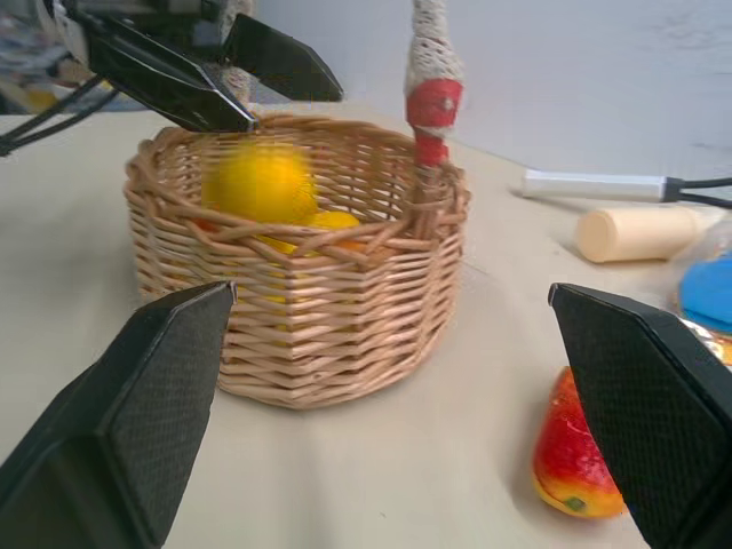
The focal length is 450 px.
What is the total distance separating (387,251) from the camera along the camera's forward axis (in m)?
0.190

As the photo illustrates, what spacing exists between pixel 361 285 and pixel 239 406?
0.322 ft

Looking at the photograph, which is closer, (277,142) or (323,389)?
(323,389)

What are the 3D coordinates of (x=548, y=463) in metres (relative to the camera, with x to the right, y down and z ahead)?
(0.078, 0.079, 0.186)

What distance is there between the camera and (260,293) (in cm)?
18.8

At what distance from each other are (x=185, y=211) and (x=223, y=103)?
0.152ft

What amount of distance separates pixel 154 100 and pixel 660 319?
0.168 meters

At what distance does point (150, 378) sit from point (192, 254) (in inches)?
5.34

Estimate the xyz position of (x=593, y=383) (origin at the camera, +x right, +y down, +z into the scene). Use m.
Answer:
(0.043, 0.021, 0.084)

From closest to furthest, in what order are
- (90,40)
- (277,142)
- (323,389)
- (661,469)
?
(661,469), (90,40), (323,389), (277,142)

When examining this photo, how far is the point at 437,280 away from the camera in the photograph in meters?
0.220

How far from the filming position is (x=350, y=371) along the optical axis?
0.703 ft

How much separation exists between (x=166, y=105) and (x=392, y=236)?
0.100 metres

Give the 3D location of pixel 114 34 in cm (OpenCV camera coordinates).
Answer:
(-8.3, -8.1, 15.1)

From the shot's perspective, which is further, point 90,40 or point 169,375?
point 90,40

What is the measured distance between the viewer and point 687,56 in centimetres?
52.4

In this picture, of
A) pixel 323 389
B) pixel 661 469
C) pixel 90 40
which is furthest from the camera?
pixel 323 389

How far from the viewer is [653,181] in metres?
0.471

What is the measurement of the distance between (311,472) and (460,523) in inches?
2.63

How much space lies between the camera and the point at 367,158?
1.089 feet

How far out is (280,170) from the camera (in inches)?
10.15

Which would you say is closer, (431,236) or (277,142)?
(431,236)

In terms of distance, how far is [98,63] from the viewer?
0.512 feet
